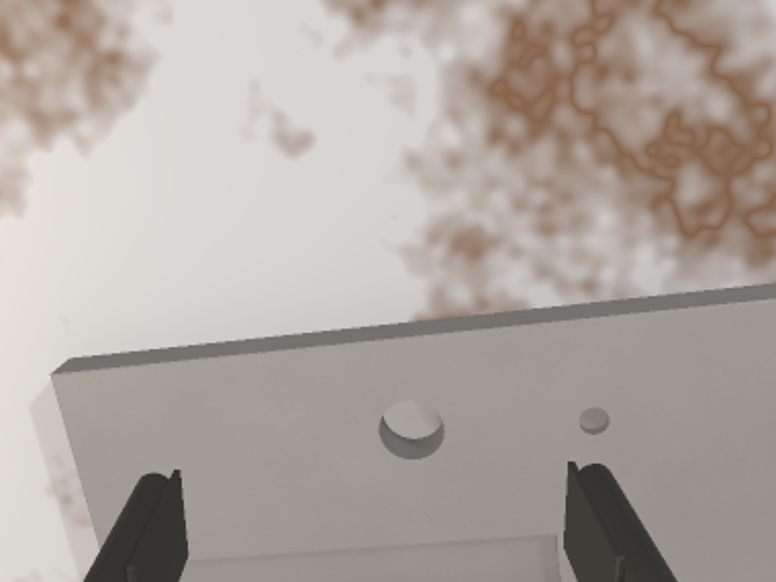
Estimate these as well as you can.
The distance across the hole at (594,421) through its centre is 0.3in.
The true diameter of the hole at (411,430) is 0.7in.
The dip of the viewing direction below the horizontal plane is 73 degrees.
